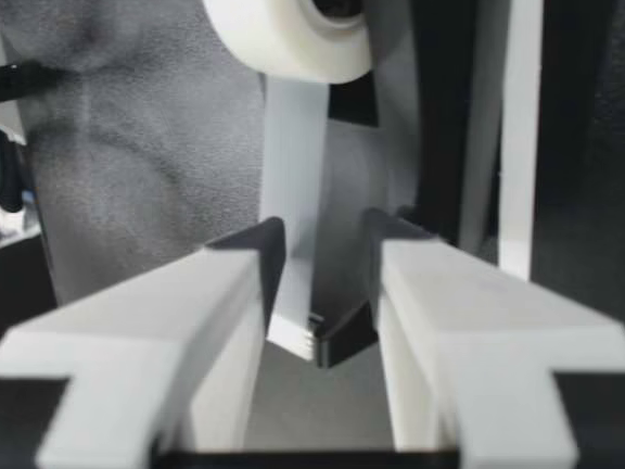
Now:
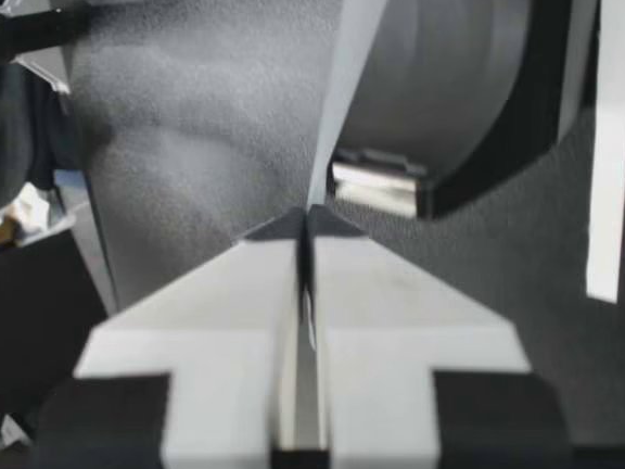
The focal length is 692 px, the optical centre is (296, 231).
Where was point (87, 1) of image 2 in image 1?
[40, 64]
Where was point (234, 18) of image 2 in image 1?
[177, 103]
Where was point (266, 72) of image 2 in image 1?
[206, 157]
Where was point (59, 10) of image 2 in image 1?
[14, 66]
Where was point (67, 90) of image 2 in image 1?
[22, 141]
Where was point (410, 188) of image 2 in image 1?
[310, 335]
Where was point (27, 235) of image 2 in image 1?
[3, 236]
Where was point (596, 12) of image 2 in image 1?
[498, 154]
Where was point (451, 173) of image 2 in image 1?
[347, 321]
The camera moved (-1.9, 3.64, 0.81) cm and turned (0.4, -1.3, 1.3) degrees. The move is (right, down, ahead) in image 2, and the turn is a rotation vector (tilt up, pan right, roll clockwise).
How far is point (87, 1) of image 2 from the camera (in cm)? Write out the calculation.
In image 1: (40, 64)
Lens distortion: small
Without the rotation = (40, 64) rotated by (-0.4, 1.3, -1.3) degrees = (54, 76)
Parallax in y = 76 - 1 = 75 px
Pixels from centre = 76 - 231 = -155 px
Depth = (focal length * move down - pixels from centre * move ahead) / parallax = (692 * 3.64 - (-155) * 0.81) / 75 = (2518.88 - (-125.55)) / 75 = 2644.43 / 75 = 35.3 cm
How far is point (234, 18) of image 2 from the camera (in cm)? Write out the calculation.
In image 1: (177, 103)
Lens distortion: small
Without the rotation = (177, 103) rotated by (-0.4, 1.3, -1.3) degrees = (190, 111)
Parallax in y = 111 - 18 = 93 px
Pixels from centre = 111 - 231 = -120 px
Depth = (focal length * move down - pixels from centre * move ahead) / parallax = (692 * 3.64 - (-120) * 0.81) / 93 = (2518.88 - (-97.2)) / 93 = 2616.08 / 93 = 28.1 cm
